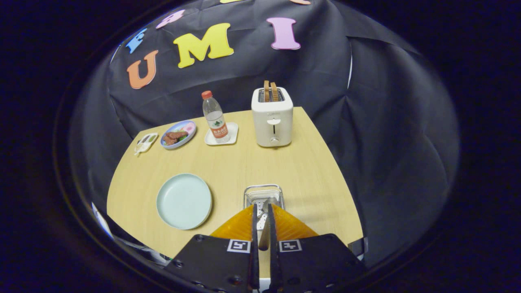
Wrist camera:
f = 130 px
Does the width of the white toaster exceed 20 centimeters? True or false? false
If I'm looking through this camera, how far away is the small white dish seen at (232, 125)? 57.6 centimeters
Estimate the camera's range to the white toaster. 34.8 centimeters
